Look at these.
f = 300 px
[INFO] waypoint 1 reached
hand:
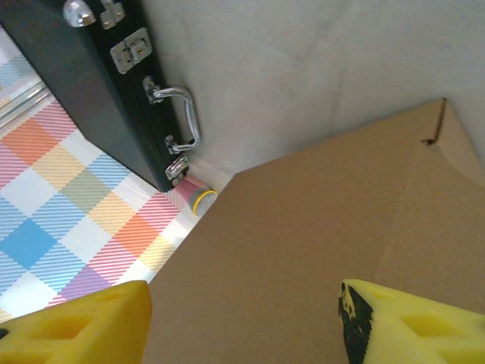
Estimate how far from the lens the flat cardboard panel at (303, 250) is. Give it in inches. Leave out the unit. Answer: 6
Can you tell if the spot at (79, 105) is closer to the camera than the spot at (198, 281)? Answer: No
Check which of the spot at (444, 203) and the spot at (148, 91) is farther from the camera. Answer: spot at (148, 91)
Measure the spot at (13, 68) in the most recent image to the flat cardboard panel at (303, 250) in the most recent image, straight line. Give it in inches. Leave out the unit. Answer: 28
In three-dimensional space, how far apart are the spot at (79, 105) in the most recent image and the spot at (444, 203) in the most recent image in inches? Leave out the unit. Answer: 16
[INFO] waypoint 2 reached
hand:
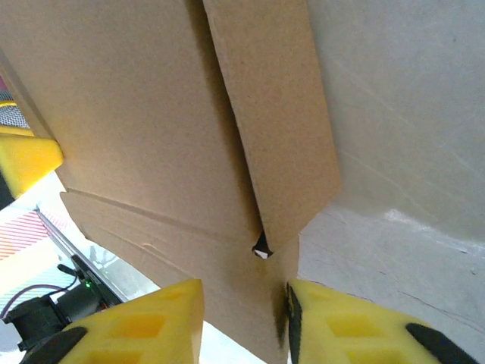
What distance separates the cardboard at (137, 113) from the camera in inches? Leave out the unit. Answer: 4
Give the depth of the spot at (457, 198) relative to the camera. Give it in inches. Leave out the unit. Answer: 3
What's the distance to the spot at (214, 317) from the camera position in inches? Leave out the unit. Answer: 5
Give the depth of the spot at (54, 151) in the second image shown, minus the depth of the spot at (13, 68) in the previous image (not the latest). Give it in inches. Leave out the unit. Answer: -17
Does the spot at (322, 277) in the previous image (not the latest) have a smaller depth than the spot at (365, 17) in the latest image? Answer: No
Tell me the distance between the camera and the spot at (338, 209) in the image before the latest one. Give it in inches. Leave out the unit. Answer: 6
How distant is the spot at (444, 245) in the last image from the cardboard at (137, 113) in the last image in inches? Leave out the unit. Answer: 4
